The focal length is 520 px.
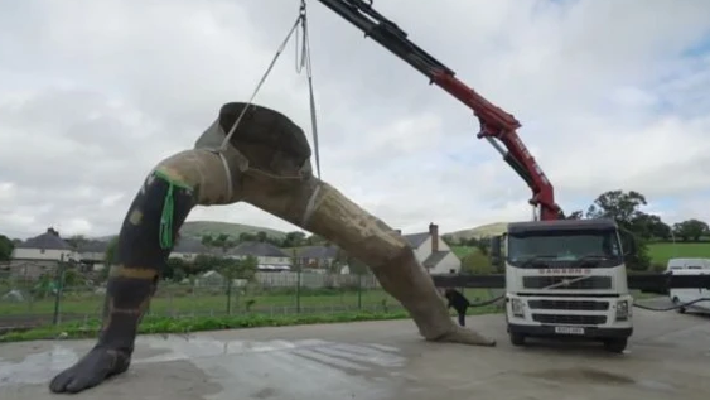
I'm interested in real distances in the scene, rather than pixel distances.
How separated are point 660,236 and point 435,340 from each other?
66427 mm

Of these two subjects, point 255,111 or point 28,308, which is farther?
point 28,308

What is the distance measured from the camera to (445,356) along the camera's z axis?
916cm

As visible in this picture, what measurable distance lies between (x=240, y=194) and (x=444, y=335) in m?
5.53

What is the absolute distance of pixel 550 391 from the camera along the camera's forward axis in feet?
21.4

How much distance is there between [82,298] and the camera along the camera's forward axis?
55.5ft

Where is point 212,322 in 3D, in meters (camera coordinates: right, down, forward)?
(-3.58, 3.07, 13.08)

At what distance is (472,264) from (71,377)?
129ft

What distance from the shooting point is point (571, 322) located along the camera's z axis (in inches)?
373

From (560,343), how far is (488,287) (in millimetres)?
2259

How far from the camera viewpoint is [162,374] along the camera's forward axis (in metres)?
7.07

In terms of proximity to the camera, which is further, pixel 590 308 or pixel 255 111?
pixel 590 308

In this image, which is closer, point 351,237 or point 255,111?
point 255,111

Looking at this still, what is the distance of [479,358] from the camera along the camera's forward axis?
899 cm

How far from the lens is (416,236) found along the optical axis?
2781 inches

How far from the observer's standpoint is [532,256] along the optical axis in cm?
1007

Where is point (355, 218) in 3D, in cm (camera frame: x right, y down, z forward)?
(0, 33, 912)

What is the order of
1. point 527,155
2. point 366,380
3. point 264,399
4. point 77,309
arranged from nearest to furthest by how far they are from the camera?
point 264,399 < point 366,380 < point 527,155 < point 77,309

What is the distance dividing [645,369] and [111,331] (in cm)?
814

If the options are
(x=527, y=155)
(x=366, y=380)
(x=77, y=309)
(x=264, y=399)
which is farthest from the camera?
(x=77, y=309)

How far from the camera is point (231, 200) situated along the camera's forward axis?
7843mm

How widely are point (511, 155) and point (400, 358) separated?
7.14 metres

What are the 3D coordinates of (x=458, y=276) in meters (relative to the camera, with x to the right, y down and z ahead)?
(2.64, 1.96, 13.13)
